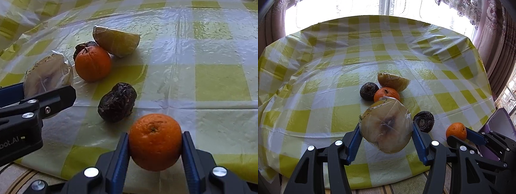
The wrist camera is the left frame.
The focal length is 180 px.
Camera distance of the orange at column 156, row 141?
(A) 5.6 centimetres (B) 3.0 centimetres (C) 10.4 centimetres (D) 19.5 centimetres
C
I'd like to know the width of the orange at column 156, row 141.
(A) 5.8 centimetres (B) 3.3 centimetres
B
